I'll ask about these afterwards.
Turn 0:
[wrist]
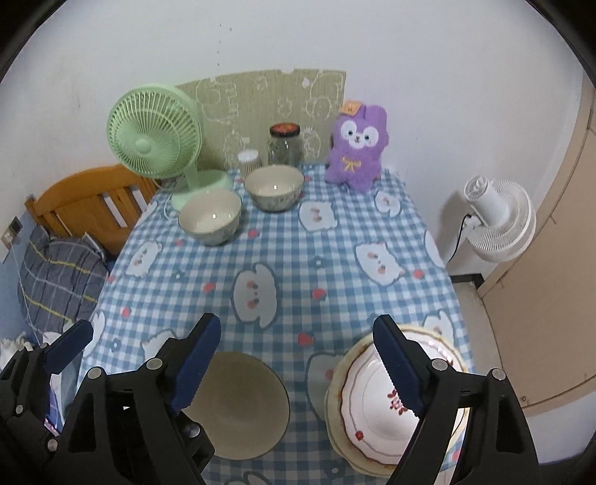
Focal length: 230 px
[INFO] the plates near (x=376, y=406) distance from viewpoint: 23 centimetres.
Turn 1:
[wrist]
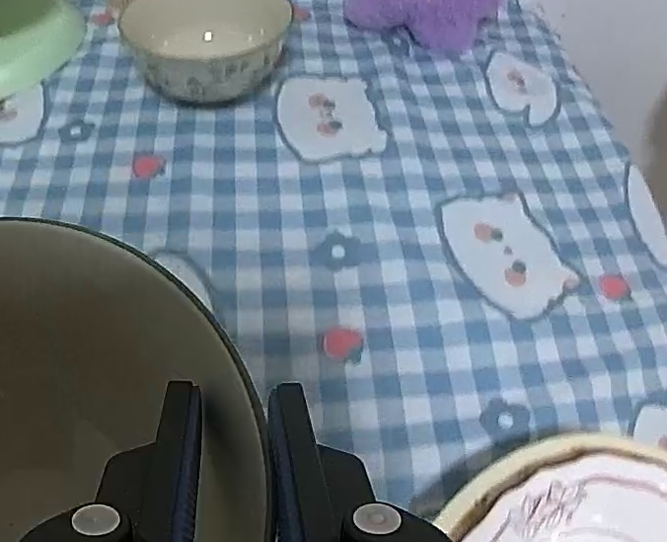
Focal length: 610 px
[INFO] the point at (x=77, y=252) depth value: 13 centimetres.
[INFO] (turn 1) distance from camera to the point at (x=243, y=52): 37 centimetres.
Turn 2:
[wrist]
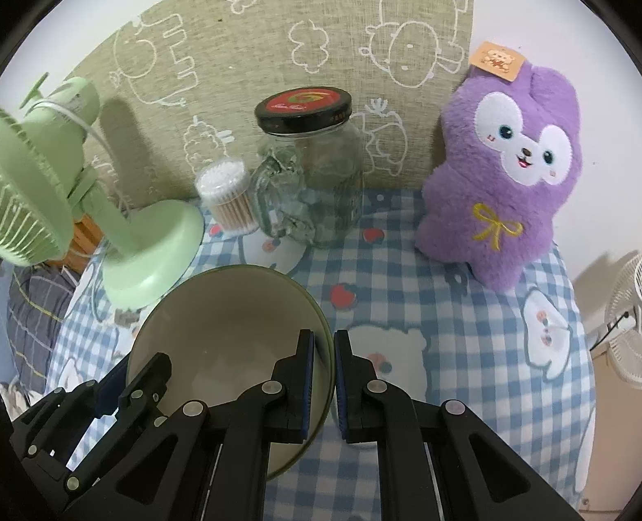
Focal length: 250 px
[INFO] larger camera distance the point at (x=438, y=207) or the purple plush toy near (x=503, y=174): The point at (x=438, y=207).
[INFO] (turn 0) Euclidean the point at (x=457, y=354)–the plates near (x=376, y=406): 13 centimetres.
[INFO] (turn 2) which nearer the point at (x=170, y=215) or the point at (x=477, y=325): The point at (x=477, y=325).
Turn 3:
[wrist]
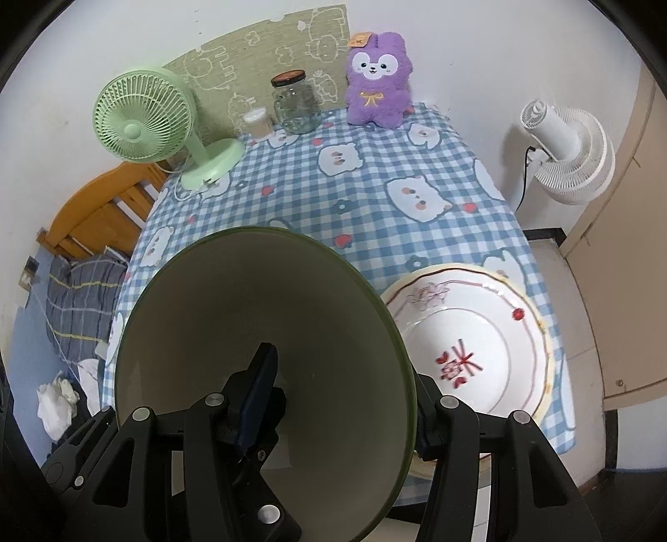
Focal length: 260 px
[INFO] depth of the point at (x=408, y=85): 45 centimetres.
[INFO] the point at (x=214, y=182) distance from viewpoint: 47 centimetres.
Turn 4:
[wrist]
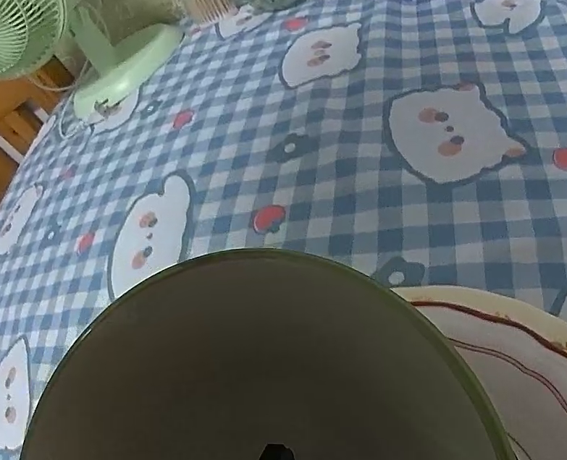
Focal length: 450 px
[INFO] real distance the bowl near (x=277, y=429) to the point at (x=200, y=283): 5 centimetres.
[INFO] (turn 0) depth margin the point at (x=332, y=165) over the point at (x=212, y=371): 30 centimetres.
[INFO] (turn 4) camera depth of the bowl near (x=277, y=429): 12 centimetres.
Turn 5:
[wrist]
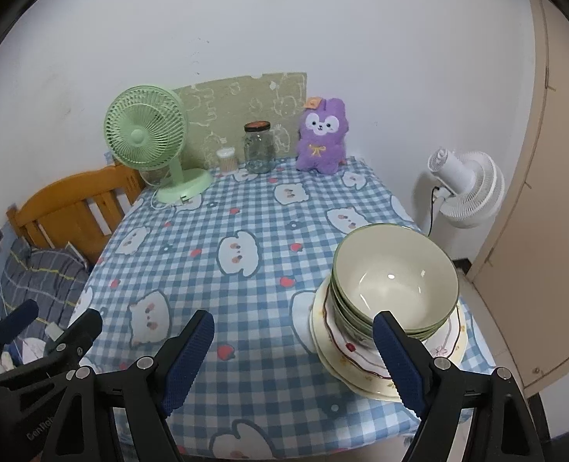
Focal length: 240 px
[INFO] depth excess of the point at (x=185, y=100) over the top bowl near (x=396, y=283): 34 centimetres.
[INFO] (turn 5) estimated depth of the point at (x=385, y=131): 69 centimetres.
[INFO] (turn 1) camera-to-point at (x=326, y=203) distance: 39 centimetres.
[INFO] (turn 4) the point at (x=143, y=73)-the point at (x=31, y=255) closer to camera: The point at (x=31, y=255).
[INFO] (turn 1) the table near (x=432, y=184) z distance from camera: 41 centimetres.
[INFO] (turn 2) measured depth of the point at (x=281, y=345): 14 centimetres.
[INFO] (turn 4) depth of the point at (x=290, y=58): 41 centimetres.
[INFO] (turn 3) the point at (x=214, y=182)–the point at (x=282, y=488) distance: 54 centimetres.
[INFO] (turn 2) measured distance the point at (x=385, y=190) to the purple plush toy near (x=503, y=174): 16 centimetres.
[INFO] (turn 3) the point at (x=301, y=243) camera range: 9 centimetres.
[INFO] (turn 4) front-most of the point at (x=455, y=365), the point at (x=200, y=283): The point at (x=455, y=365).
